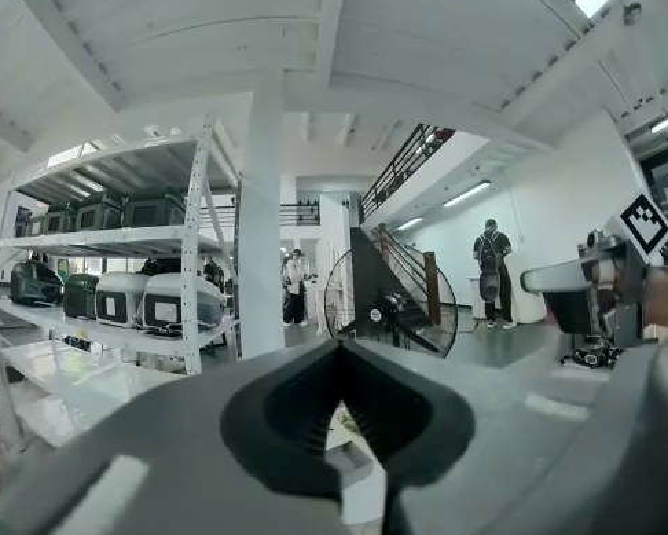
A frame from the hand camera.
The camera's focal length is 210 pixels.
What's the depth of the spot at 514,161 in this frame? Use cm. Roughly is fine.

234 cm

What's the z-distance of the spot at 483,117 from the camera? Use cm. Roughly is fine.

144 cm

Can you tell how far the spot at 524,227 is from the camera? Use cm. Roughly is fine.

244 cm

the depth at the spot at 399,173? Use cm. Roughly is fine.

403 cm

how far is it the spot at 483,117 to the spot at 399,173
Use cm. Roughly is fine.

264 cm

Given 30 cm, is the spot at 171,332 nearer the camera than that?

nope

